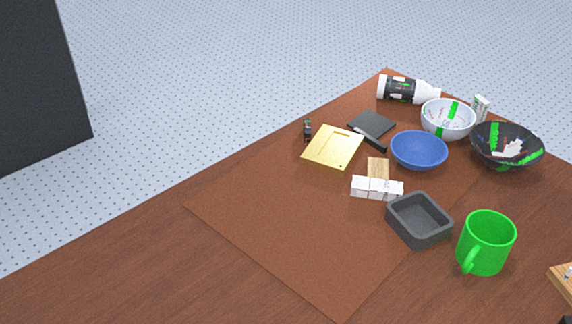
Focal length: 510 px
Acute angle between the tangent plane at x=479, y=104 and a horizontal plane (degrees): 89
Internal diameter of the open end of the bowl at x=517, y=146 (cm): 13.8
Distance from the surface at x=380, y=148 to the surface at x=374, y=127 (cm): 7.2
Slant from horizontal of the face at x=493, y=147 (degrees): 47
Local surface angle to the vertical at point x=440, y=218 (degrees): 0
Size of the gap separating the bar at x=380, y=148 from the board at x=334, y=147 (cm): 0.5
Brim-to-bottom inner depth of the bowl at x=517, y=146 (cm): 5.0
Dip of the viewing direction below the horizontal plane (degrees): 41
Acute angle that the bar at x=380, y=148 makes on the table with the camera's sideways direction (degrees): 48
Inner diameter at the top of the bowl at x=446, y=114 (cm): 10.6
